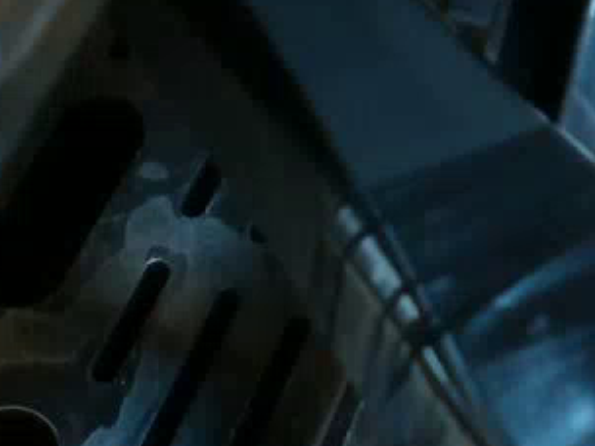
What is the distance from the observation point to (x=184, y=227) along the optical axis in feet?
0.831

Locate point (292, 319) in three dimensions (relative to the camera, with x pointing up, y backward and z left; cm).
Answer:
(-2.0, -24.3, 0.1)

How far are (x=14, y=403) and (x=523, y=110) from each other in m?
0.162

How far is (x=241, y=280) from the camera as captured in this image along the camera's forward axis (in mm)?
247

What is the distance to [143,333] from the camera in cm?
23.9

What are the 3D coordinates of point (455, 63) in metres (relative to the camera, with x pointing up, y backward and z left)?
(0.012, -0.094, -0.012)

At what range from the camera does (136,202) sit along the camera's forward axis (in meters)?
0.256

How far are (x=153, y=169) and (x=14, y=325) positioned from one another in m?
0.046

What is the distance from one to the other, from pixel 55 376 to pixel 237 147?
14.1 cm

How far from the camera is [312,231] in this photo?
0.093 m

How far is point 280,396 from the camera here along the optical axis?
0.234 metres

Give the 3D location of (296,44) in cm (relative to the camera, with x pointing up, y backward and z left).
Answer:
(1.4, -9.5, 0.0)

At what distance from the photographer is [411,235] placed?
0.085 m

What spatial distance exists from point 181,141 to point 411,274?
18.6 centimetres

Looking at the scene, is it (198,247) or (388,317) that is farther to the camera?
(198,247)

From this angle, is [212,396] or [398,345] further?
[212,396]

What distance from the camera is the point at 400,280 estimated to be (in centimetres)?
8.4

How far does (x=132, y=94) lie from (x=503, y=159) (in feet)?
0.627

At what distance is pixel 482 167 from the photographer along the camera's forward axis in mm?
88
